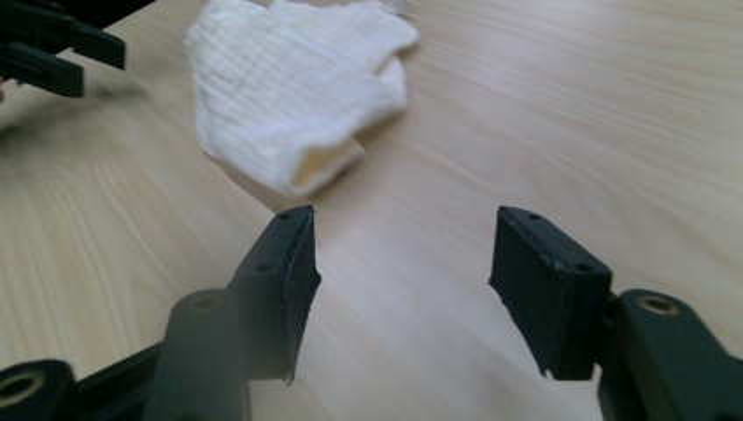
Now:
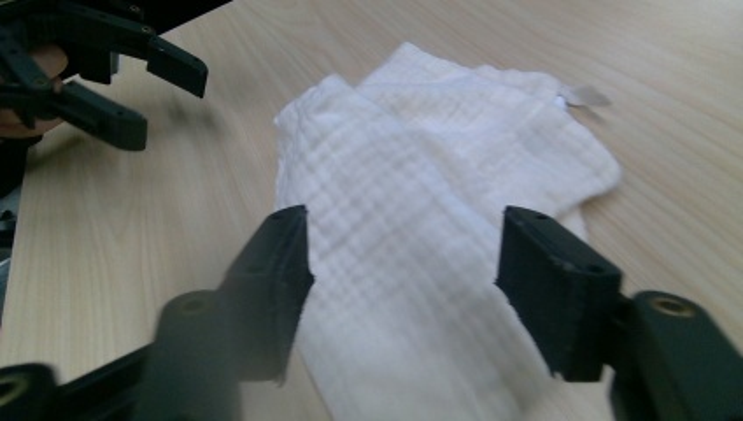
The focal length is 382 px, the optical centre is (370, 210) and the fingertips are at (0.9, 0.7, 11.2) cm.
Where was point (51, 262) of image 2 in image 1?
[14, 207]
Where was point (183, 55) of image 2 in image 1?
[102, 33]
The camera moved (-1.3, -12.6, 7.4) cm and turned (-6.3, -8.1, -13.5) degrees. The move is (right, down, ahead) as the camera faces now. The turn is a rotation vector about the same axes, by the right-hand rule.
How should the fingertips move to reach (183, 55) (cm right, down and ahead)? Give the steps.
In image 1: (102, 33)
Lens distortion: small
Without the rotation = (102, 33) rotated by (6.3, 8.1, 13.5) degrees = (212, -56)
Parallax in y = -56 − 55 = -111 px
Pixels from centre = -56 − 210 = -266 px
Depth = (focal length × move down − pixels from centre × move ahead) ÷ parallax = (382 × (-12.6) − (-266) × 7.4) ÷ (-111) = (-4813.2 − (-1968.4)) ÷ (-111) = -2844.8 ÷ (-111) = 25.6 cm
Right of the camera ≈ -12.7 cm
Down from the camera ≈ -10.5 cm
Offset = (right, down, depth) − fingertips = (-12.7, -10.5, 25.6) − (0.9, 0.7, 11.2) = (-13.6, -11.2, 14.4) cm
Between the fingers? no
